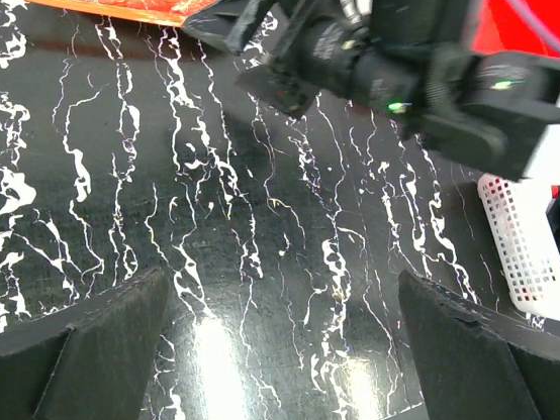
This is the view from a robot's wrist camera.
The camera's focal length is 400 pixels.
The camera depth at the point at (62, 395) is 8 cm.
From the viewpoint of this photo, the point at (86, 14) is 43 cm away.
Of the two, the point at (97, 342) and the point at (483, 85), the one nearest the camera is the point at (97, 342).
